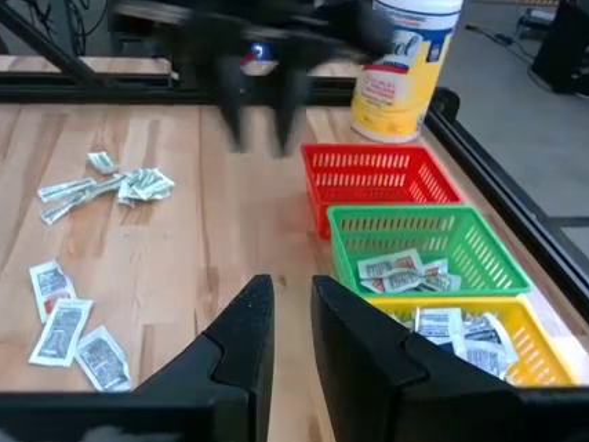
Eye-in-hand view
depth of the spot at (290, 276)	0.43 m
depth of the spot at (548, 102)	3.14 m
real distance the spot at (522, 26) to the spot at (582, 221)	2.39 m
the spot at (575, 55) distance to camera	3.07 m
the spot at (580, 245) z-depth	1.98 m
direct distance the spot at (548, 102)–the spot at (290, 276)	3.30 m
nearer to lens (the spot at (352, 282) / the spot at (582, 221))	the spot at (352, 282)
